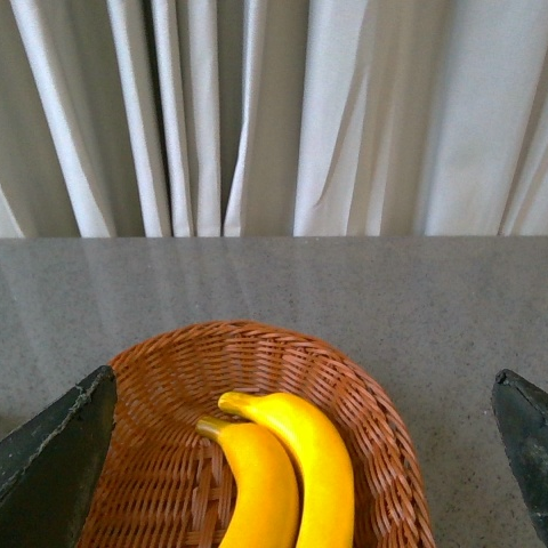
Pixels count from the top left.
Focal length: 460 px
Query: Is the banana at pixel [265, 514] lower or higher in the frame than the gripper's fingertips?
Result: The banana at pixel [265, 514] is lower in the frame.
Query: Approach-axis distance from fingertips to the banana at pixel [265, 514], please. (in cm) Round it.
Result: The banana at pixel [265, 514]: 8 cm.
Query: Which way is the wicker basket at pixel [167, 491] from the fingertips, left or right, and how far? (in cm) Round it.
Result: Around 8 cm left.
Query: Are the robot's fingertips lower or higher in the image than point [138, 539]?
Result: The robot's fingertips are higher in the image.
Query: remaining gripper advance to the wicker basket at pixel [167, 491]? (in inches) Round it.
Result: 5 in or so.
